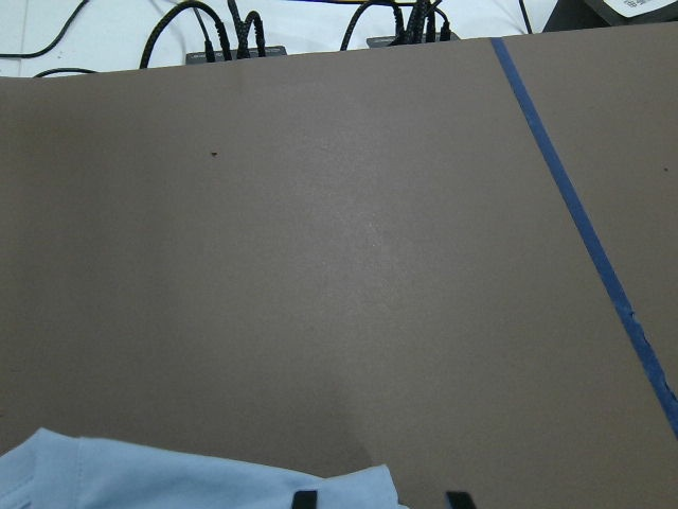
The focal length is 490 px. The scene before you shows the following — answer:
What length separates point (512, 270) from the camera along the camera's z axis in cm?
28.2

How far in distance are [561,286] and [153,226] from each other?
0.772 ft

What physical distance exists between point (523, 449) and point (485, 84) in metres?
0.243

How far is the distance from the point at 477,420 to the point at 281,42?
41.3 centimetres

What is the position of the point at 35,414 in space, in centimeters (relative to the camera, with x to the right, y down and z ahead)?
(-14.2, 7.5, 22.8)

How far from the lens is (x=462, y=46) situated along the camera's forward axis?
36.5 centimetres

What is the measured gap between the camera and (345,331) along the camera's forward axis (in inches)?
10.15

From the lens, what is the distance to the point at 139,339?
0.811ft

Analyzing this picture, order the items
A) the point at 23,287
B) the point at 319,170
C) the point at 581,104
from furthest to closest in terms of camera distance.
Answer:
the point at 581,104, the point at 319,170, the point at 23,287

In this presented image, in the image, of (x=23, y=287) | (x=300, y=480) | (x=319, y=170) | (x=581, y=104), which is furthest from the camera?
(x=581, y=104)

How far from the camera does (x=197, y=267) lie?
0.878 feet

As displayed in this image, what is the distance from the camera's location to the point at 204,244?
0.274m

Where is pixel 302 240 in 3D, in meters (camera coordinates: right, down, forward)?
(-0.022, -0.007, 0.281)

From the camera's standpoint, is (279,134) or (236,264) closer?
(236,264)

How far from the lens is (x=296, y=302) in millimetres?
263

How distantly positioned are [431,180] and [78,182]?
21.1 centimetres

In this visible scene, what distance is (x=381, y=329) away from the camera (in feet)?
0.853

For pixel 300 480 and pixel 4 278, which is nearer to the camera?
pixel 300 480

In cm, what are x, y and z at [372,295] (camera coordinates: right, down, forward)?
(1.8, 2.3, 26.9)

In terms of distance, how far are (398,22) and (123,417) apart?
0.391 m

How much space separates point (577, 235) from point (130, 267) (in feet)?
0.851

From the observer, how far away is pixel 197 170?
29.7 centimetres

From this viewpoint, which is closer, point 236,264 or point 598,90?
point 236,264
